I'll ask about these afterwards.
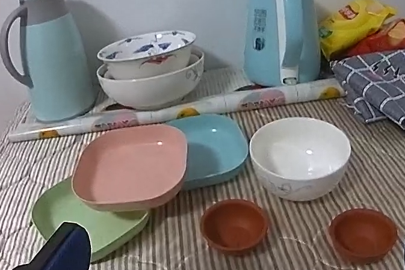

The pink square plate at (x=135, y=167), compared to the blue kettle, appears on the left side in the image.
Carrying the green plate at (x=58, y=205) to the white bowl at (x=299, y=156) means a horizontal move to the right in the frame.
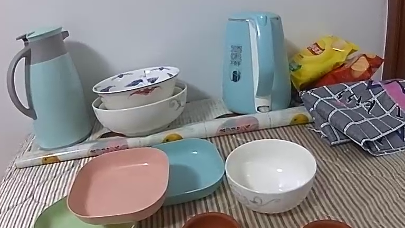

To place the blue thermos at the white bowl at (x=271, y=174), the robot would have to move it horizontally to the right in the image.
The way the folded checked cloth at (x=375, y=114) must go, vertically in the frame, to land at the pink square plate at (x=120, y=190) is down.
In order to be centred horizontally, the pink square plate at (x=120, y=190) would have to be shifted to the right.
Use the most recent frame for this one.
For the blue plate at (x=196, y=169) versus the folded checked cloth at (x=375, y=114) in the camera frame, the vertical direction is down.
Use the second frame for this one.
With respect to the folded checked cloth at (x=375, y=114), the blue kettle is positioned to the left in the frame.
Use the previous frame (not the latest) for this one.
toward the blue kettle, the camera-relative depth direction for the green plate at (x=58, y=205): farther
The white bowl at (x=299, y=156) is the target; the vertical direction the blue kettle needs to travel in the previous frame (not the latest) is down.
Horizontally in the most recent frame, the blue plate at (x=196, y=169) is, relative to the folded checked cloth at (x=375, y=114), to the left.
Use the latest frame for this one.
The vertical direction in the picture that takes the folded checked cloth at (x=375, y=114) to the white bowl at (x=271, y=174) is down.
